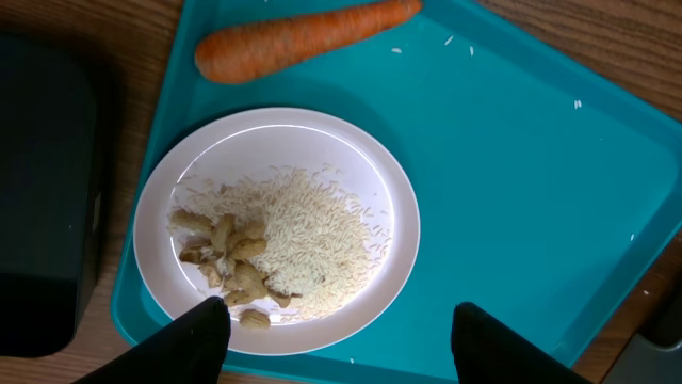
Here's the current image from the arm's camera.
how far is the orange carrot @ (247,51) off the gripper line vertically in the hand cam
No need to be exact.
6 centimeters up relative to the gripper axis.
Could you work out the full three-part move from my fingertips to the plate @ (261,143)? No need to be exact.
Approximately 5 centimeters to the left, 1 centimeter up and 13 centimeters forward.
Right or left: which way to slide the gripper toward the orange carrot?
Confirmed: left.
how much further forward from the gripper tips to the orange carrot
No need to be exact.
The orange carrot is 11 centimeters ahead.
